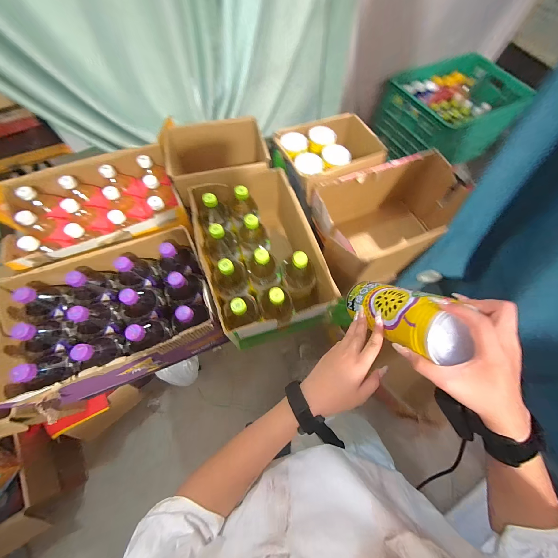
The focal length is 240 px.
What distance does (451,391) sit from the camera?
0.261m

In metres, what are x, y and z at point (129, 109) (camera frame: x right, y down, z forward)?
(-0.478, -0.543, 0.764)

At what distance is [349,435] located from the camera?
1.537 feet

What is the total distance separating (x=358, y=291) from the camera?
0.427 meters

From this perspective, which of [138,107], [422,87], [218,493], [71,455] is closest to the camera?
[218,493]

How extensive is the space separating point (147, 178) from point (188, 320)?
0.397 meters

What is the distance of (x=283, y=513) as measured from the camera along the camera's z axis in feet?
0.872

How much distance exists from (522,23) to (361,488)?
7.111ft

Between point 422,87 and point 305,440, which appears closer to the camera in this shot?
point 305,440

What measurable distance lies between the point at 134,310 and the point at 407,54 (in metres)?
1.561

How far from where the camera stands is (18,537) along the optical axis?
89.5 cm

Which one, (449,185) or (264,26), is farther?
(264,26)

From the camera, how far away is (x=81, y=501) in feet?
3.431

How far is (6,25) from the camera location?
0.519m

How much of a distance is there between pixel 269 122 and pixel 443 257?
2.820 feet

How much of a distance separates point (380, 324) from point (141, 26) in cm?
96.1

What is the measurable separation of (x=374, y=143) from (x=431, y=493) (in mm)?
1435

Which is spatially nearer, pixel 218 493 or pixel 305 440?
pixel 218 493

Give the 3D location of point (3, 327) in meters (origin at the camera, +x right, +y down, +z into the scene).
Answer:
(-0.556, 0.099, 0.482)

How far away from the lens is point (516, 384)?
0.818ft

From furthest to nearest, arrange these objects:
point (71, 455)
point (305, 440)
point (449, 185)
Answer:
point (71, 455)
point (449, 185)
point (305, 440)

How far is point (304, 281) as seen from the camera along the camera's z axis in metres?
0.589

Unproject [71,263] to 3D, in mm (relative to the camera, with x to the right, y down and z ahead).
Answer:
(-462, -34, 532)
